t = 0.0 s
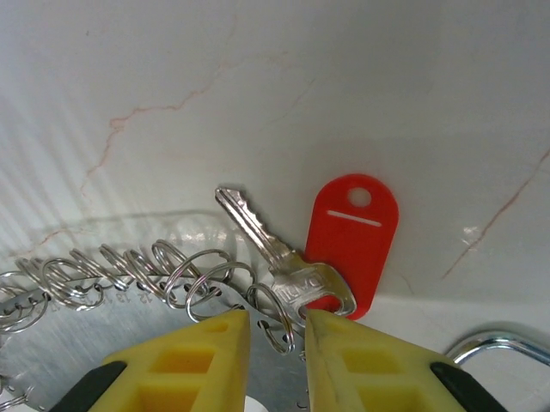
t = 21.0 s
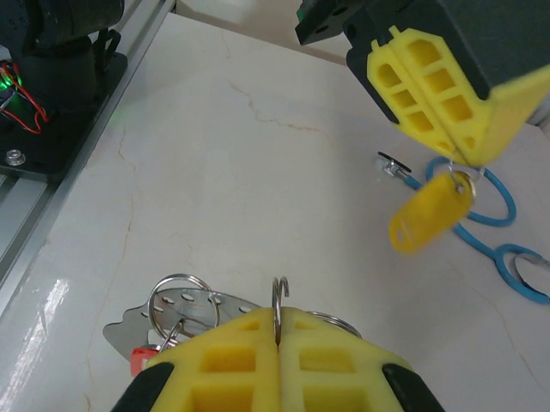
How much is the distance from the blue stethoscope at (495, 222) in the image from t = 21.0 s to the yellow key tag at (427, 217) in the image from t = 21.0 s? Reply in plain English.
33.5 cm or so.
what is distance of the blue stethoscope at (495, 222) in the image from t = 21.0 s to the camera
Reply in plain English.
It's about 41.0 cm away.
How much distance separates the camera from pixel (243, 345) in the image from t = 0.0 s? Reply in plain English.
That's 8.3 cm.
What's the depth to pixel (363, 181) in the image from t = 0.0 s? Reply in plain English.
Estimated at 8.5 cm.
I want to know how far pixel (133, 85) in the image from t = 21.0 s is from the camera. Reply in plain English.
It's about 38.0 cm away.
